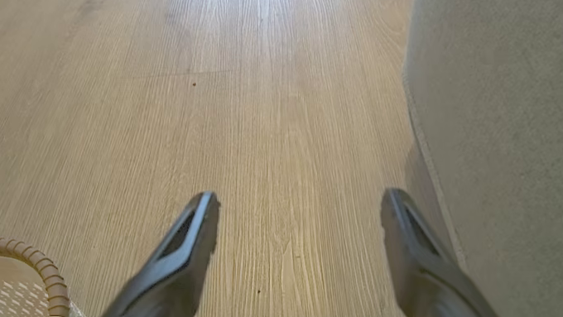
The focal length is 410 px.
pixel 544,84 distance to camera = 18 cm
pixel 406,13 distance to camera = 69 cm
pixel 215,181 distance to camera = 50 cm
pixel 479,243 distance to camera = 25 cm
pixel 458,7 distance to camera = 26 cm
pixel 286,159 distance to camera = 52 cm
